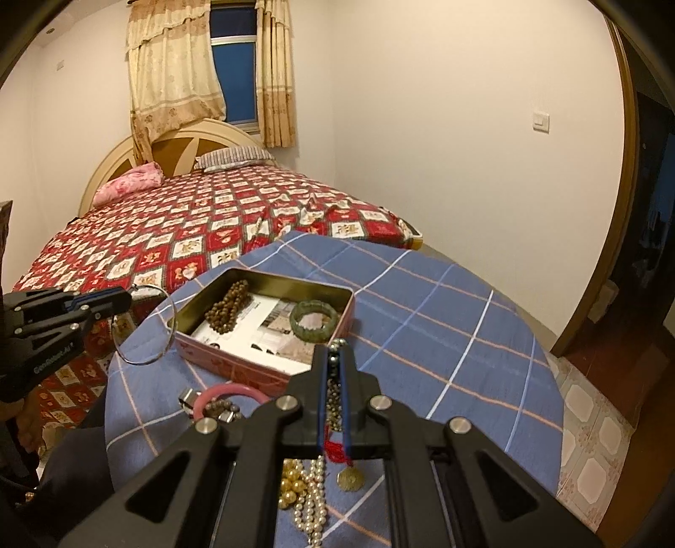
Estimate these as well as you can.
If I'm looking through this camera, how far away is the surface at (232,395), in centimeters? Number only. 24.6
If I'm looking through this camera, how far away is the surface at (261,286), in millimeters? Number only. 382
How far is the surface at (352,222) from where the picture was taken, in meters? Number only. 0.653
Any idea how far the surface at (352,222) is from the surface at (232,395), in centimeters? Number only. 52.2
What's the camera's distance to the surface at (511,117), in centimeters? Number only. 81.8
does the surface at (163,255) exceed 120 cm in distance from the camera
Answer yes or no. no
